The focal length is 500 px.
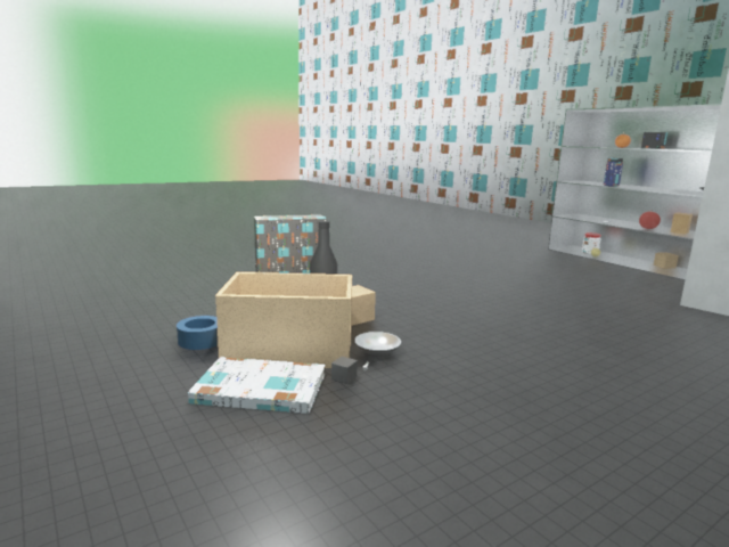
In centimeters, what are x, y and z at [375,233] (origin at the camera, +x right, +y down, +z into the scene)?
(6.1, -22.8, 281.6)

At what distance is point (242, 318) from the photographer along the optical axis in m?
1.124

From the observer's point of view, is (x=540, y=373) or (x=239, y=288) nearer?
(x=540, y=373)

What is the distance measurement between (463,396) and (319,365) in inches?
12.58

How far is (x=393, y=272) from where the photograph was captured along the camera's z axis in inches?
78.42

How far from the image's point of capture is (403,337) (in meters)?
1.345

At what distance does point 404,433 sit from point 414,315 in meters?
0.639

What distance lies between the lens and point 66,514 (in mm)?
695

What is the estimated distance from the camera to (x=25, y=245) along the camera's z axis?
227.3 cm

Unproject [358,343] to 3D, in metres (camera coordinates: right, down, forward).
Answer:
(-0.016, 0.175, 1.247)

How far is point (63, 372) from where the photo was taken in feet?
3.614

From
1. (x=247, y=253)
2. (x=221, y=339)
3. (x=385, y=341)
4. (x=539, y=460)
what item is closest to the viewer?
(x=539, y=460)

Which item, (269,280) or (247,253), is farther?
(247,253)

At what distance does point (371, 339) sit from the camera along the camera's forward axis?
1.291 metres

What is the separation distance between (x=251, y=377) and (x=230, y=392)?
0.229 feet

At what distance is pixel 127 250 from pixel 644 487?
2144mm

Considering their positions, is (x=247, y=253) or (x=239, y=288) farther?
(x=247, y=253)

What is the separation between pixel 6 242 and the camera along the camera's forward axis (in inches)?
91.72

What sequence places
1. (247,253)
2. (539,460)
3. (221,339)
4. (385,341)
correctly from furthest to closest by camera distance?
(247,253) → (385,341) → (221,339) → (539,460)

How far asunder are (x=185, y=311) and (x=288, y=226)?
443mm

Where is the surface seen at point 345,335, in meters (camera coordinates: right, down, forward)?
(-0.043, 0.142, 1.137)

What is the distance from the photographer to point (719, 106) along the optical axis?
1.868 metres

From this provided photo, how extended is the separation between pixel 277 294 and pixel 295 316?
0.204 m
